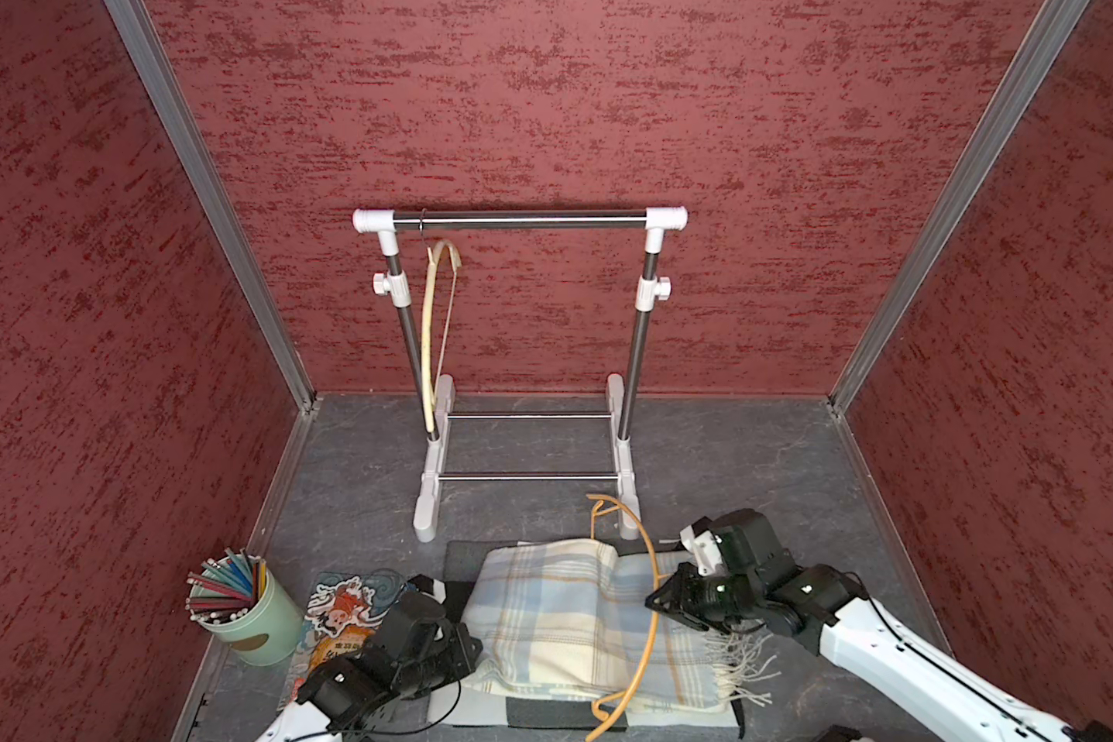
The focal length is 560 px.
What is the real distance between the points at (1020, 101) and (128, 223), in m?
1.239
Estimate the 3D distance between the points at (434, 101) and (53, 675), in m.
0.873
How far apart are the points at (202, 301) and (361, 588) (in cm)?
53.0
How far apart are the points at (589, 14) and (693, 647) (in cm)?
89.2
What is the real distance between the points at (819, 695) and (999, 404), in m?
0.512
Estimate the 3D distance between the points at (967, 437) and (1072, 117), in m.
0.446
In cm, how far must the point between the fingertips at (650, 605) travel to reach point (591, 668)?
12.1
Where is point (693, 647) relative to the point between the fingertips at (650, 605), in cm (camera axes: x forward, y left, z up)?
5.9, -7.6, -8.2
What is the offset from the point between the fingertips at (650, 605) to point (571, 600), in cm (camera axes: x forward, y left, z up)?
7.3, 10.9, -1.3
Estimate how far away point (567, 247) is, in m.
0.988
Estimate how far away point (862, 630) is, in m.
0.530
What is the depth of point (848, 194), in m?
0.922
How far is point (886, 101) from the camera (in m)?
0.813
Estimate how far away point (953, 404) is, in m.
0.936
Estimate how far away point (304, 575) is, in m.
0.961
